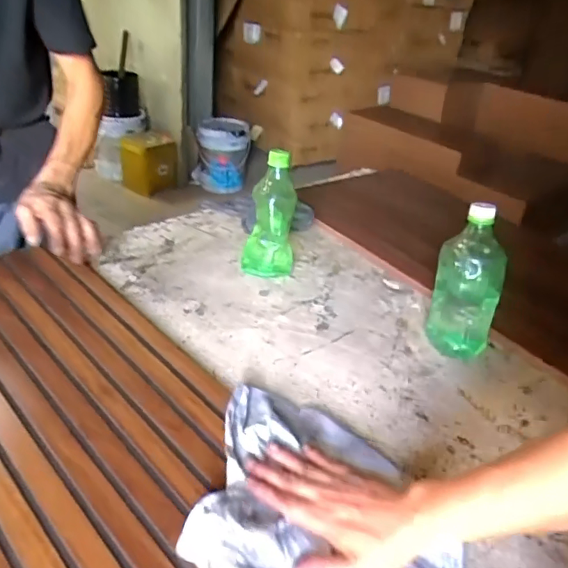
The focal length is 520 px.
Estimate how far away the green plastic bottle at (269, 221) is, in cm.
80.4
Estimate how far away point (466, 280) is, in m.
0.650
